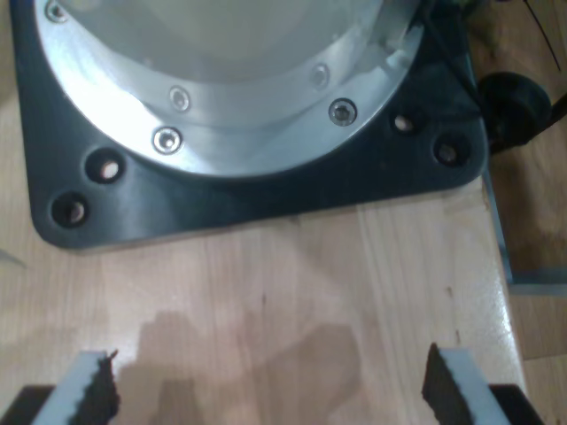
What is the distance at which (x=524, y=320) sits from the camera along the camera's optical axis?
914 millimetres

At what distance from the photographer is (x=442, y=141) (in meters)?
0.18

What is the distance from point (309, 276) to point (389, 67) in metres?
0.07

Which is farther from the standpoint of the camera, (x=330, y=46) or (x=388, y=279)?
(x=388, y=279)

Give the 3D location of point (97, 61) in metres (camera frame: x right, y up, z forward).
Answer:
(-0.056, 0.047, 0.164)

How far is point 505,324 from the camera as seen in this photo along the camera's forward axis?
174mm

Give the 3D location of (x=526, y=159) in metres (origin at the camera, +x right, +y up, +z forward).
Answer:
(0.426, 0.100, 0.959)

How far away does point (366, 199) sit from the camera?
0.17 metres

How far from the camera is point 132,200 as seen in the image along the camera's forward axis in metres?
0.17

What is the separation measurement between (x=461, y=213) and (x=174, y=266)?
95 mm

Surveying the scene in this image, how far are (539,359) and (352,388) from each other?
85.7cm

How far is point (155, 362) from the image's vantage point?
17.1cm

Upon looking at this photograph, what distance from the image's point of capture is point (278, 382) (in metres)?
0.17

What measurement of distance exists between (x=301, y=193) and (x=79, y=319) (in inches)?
3.18

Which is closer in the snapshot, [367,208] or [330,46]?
[330,46]

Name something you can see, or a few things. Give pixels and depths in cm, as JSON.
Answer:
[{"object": "tabletop", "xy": [284, 291], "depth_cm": 17.4}, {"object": "base plate", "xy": [257, 190], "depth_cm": 17.3}]

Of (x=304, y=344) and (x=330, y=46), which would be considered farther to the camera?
(x=304, y=344)

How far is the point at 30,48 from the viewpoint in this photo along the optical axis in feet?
0.58
